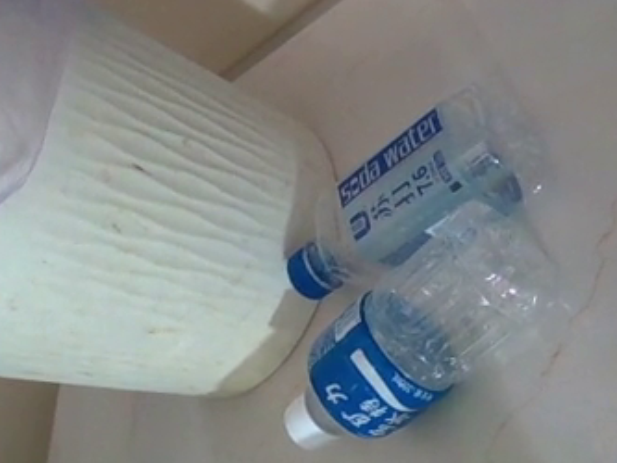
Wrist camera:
How far off is the bin at (113, 232) from the bottles at (401, 365)? No need to be exact. around 16 cm
What's the camera depth reading for pixel (356, 282)? No need to be exact. around 43 cm
The bin at (113, 232) is how far from the camera? No need to be exact. around 38 cm
